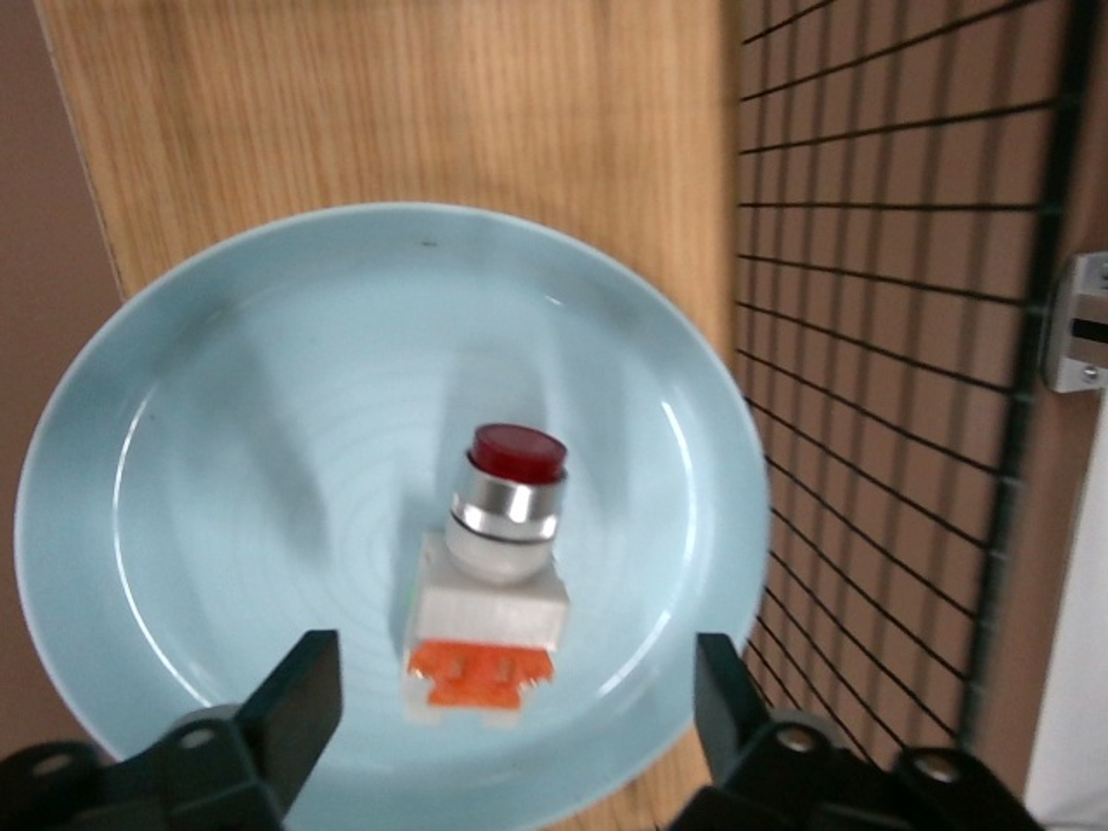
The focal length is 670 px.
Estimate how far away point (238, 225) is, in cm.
15.4
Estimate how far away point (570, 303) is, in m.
0.169
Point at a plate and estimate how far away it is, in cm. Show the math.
Pixel: (248, 449)
Opposite edges: (18, 517), (767, 517)
Apparent size = 767 − 18 = 749 px
Physical size ≈ 17.8 cm
Depth = focal length × physical size / apparent size = 670 × 17.8 / 749 = 15.9 cm
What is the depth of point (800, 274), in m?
0.150
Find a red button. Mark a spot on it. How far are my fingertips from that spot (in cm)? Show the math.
Where the fingertips would meet: pixel (517, 676), depth ≈ 16.4 cm
Red button: pixel (509, 450), depth ≈ 15.7 cm
Forward = object depth − fingertip depth = 15.7 − 16.4 = -0.7 cm
Right of the fingertips ≈ -0.1 cm
Down from the fingertips ≈ -5.6 cm
Straight-line distance = √(forward² + right² + down²) = √((-0.7)² + (-0.1)² + (-5.6)²) = 5.6 cm
